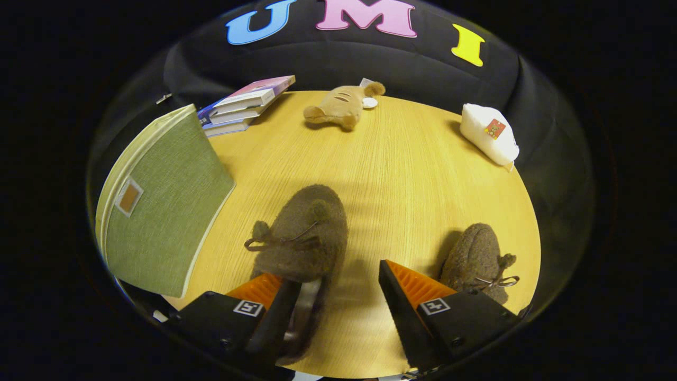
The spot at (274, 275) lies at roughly 11.0 cm from the camera.
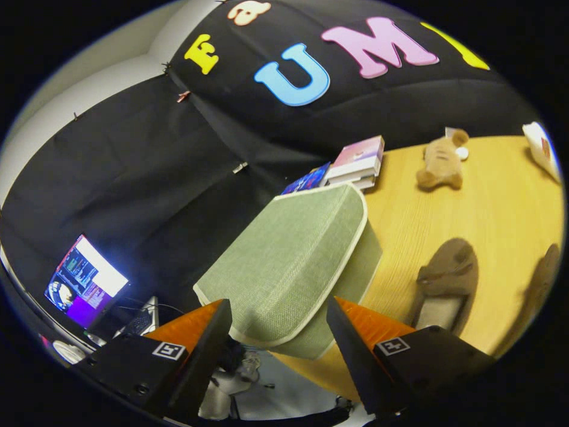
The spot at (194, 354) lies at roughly 6.1 cm from the camera.
